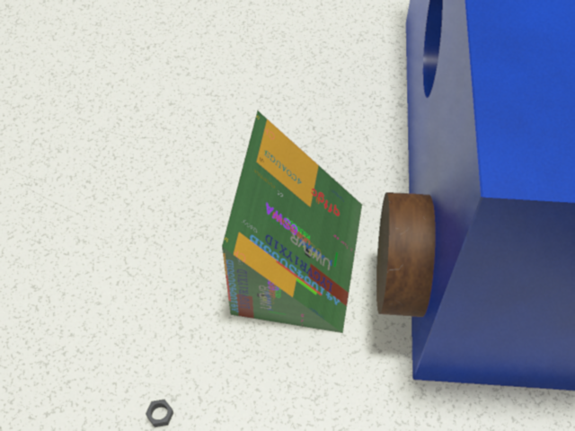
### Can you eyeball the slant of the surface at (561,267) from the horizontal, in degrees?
Approximately 90°

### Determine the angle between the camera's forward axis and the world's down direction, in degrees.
Approximately 33°

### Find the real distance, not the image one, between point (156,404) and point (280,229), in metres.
Approximately 0.088 m

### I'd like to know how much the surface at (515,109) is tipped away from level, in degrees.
Approximately 0°

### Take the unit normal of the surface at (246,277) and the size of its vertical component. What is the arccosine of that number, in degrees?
Approximately 90°

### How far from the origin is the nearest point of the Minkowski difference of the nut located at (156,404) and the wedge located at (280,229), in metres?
Approximately 0.048 m

